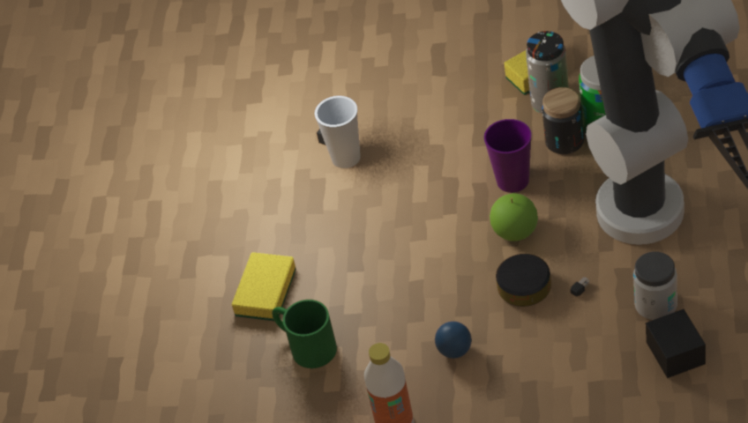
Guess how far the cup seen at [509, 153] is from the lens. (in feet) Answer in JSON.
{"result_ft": 9.7}
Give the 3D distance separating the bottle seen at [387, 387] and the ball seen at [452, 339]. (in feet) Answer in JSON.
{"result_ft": 0.6}
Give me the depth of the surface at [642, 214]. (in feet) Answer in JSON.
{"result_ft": 9.5}
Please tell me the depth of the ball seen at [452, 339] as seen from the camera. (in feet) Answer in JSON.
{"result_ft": 9.1}
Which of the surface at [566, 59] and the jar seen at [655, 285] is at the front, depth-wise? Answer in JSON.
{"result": "jar seen at [655, 285]"}
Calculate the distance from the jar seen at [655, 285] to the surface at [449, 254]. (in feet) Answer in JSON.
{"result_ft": 1.2}
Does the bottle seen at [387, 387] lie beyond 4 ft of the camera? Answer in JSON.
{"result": true}
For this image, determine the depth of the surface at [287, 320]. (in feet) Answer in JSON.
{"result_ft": 9.3}
